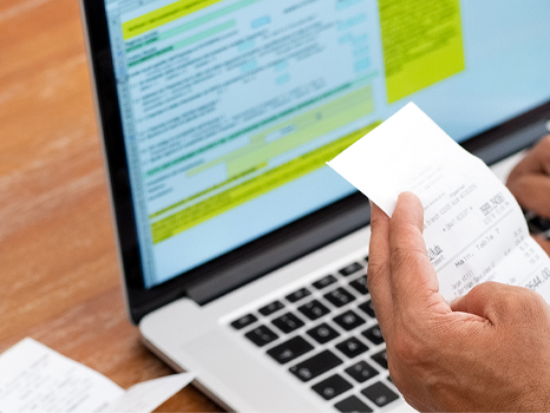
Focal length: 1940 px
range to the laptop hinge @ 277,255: 109 cm.
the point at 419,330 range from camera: 87 cm.
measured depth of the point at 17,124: 125 cm.
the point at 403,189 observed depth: 89 cm.
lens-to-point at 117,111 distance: 98 cm.
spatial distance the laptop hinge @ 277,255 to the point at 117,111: 15 cm.
